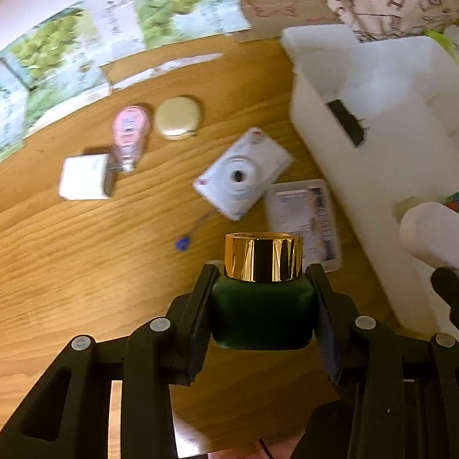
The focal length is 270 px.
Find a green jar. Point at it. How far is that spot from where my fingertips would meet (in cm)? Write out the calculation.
Where the fingertips would meet: pixel (260, 273), depth ≈ 13.1 cm
Green jar: pixel (263, 301), depth ≈ 8.8 cm
Forward = object depth - fingertip depth = 8.8 - 13.1 = -4.3 cm
Right of the fingertips ≈ 0.1 cm
Down from the fingertips ≈ -0.1 cm
Total distance = √(forward² + right² + down²) = √((-4.3)² + 0.1² + (-0.1)²) = 4.3 cm
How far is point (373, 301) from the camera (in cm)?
26.4
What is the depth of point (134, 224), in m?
0.262
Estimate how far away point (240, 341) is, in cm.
9.0
